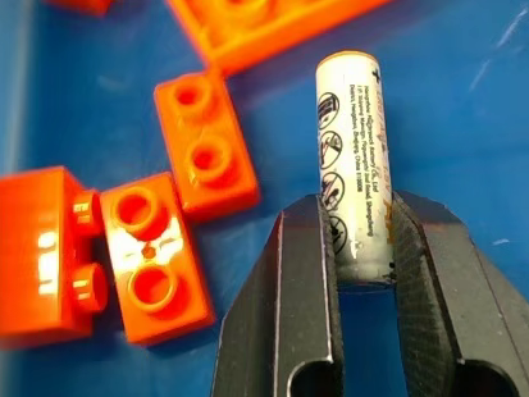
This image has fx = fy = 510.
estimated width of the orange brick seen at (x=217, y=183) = 1.7cm
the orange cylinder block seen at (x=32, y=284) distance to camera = 9.8cm
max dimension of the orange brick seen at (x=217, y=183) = 3.3cm
